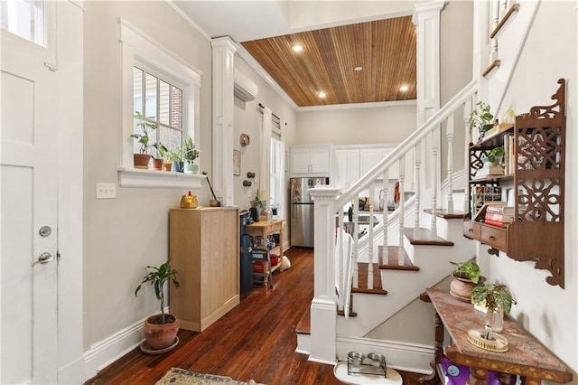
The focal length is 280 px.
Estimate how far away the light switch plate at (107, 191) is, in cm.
203.5
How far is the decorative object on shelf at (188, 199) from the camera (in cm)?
269.1
